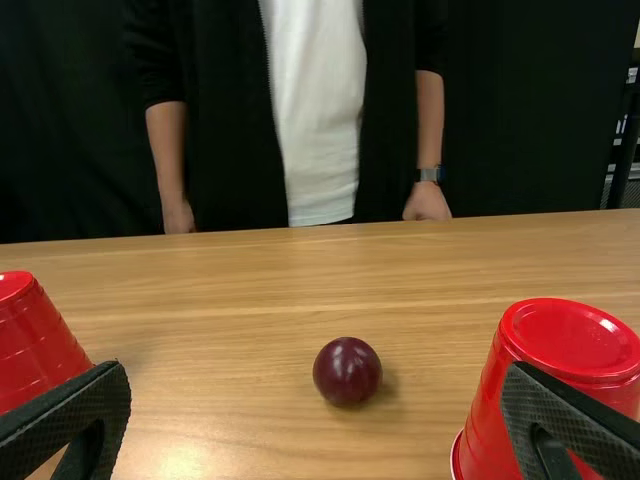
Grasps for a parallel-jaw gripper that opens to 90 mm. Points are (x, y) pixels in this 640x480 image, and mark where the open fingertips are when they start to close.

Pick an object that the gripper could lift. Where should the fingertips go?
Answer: [[301, 384], [395, 379]]

